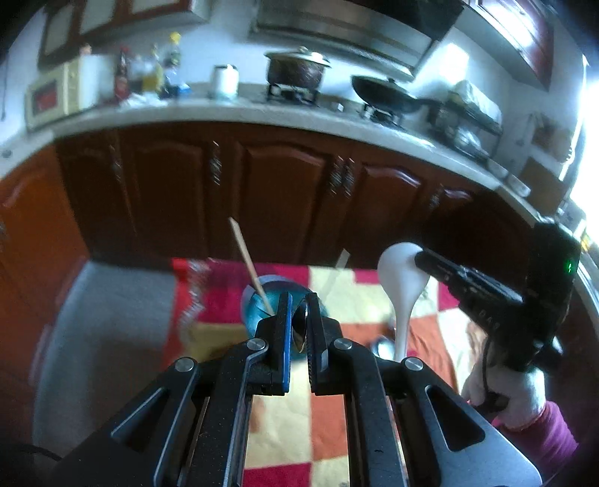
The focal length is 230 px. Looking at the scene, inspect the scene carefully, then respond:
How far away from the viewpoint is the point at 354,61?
2.896 ft

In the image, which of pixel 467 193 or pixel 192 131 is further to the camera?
pixel 467 193

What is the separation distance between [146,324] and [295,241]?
75.7 cm

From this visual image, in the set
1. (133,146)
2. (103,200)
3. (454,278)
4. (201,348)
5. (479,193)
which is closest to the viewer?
(454,278)

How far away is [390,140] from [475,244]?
0.737 m

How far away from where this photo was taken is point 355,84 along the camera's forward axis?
0.764 m

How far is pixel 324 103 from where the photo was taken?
0.855m

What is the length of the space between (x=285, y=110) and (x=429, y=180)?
0.591 metres

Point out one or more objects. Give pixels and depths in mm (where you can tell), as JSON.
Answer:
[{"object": "patchwork cloth", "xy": [374, 281]}, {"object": "white ladle-type spoon", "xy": [403, 284], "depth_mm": 198}, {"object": "blue holder cup", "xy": [258, 299], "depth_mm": 314}]

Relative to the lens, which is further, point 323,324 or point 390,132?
point 390,132

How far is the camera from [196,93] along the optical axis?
29.56 inches

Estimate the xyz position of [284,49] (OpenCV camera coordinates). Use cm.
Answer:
(-5.6, -96.7, 83.5)

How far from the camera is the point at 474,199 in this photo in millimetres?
825

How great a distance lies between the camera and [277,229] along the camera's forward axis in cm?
88.4

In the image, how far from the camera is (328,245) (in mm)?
960

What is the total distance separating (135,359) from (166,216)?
60.5 cm

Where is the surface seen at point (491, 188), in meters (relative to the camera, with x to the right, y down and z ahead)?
(0.907, -0.266, 0.761)

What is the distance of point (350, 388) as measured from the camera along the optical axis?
64 millimetres
